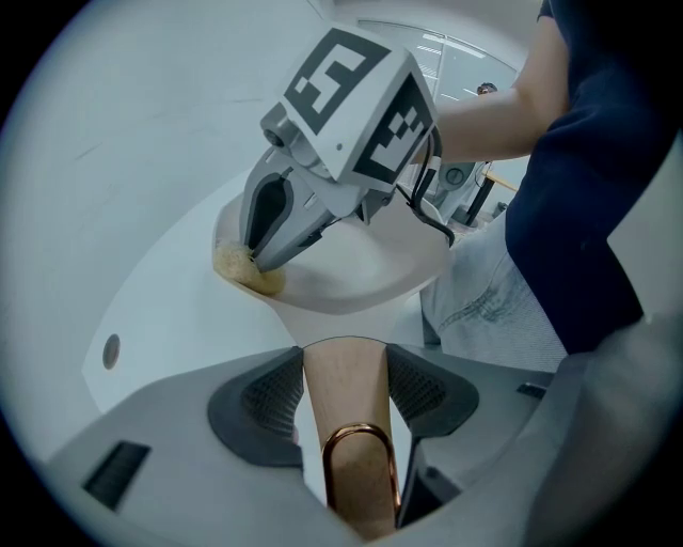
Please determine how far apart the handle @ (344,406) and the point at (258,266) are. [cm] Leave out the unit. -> 12.7
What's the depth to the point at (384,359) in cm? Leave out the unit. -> 8.5
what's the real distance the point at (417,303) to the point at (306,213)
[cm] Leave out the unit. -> 20.7
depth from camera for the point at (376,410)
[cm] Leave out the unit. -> 6.6
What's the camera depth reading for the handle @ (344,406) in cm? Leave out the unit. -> 6.6
